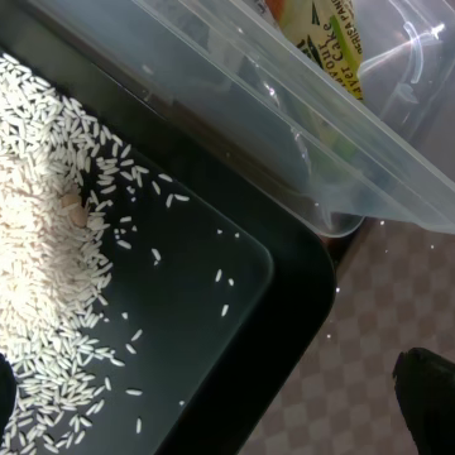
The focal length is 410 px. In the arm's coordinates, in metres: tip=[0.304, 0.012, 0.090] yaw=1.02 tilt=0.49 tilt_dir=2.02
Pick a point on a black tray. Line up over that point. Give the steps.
Black tray: at (214, 360)
Going straight down, the gripper lands at: (139, 290)
Offset right in the picture ≈ 0.037 m
Offset up in the picture ≈ -0.037 m
Picture right, in the arm's axes = (cos(yaw), sin(yaw)) = (cos(1.02), sin(1.02)) = (0.523, 0.852)
Picture up, in the arm's axes = (-sin(yaw), cos(yaw)) = (-0.852, 0.523)
Move = offset right × picture right + offset up × picture up = 0.037 × (0.523, 0.852) + (-0.037) × (-0.852, 0.523) = (0.051, 0.012) m
Target = tip + move = (0.304, 0.012) + (0.051, 0.012) = (0.355, 0.024) m
Distance to move = √(0.051² + 0.012²) = 0.052 m
Lined up already (within 0.02 m)? 0.052 ≥ 0.02, so no
